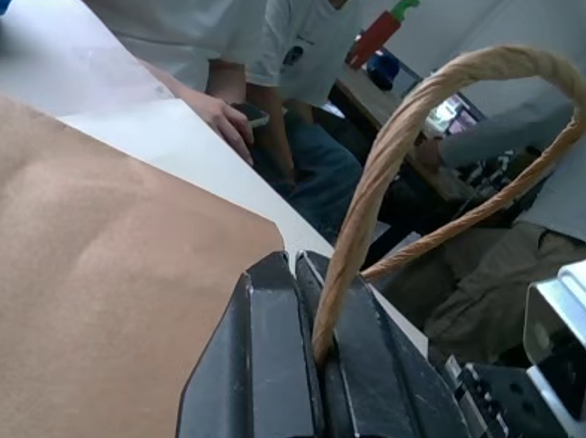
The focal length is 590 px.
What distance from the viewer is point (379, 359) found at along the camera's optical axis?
6.8 centimetres

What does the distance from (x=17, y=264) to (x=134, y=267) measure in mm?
38

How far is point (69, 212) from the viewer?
194mm

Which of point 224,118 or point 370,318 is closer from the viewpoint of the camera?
point 370,318

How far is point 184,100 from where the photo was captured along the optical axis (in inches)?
28.14

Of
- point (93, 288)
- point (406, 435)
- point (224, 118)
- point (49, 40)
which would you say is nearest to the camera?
point (406, 435)

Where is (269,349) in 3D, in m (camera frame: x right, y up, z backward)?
(-0.003, -0.015, -0.066)

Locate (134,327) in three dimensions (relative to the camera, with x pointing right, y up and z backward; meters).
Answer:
(-0.048, -0.033, -0.173)

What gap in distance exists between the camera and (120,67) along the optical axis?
0.614m

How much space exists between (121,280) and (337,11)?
4.181 feet

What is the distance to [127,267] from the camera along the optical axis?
188 mm

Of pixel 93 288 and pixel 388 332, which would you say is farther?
pixel 93 288

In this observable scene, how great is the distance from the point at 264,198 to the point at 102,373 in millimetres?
478

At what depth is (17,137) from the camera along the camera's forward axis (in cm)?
20.3

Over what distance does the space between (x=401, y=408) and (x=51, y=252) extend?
0.466 ft

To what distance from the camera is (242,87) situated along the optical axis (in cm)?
109.0

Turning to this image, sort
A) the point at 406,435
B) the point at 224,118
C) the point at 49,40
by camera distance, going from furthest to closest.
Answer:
1. the point at 224,118
2. the point at 49,40
3. the point at 406,435

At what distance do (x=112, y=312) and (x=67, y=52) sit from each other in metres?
0.438

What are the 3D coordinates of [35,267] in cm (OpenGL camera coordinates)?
(-7.6, -1.4, -16.8)

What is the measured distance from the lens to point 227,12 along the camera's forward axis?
39.11 inches

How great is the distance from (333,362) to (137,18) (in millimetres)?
915

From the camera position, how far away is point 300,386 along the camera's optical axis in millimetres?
62

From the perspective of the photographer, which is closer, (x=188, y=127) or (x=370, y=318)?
(x=370, y=318)
